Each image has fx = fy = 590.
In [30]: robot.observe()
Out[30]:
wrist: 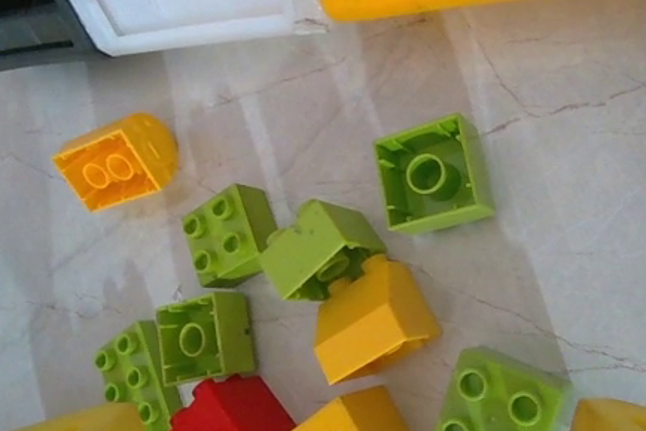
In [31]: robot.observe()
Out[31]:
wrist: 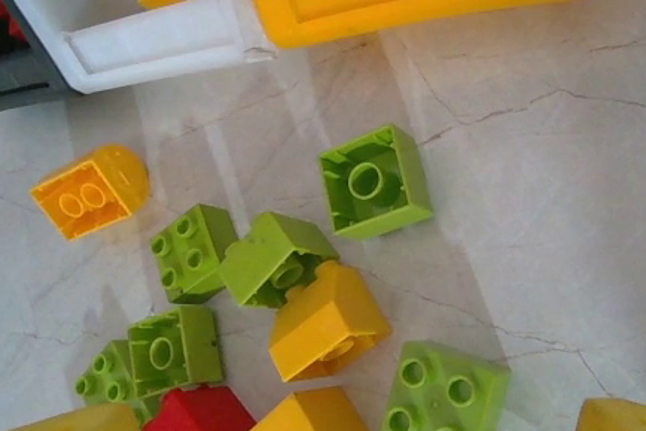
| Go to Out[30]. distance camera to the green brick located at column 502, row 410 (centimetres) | 17 |
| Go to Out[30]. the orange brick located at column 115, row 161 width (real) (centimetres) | 3 |
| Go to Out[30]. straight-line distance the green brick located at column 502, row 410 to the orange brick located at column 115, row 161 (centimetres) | 19 |
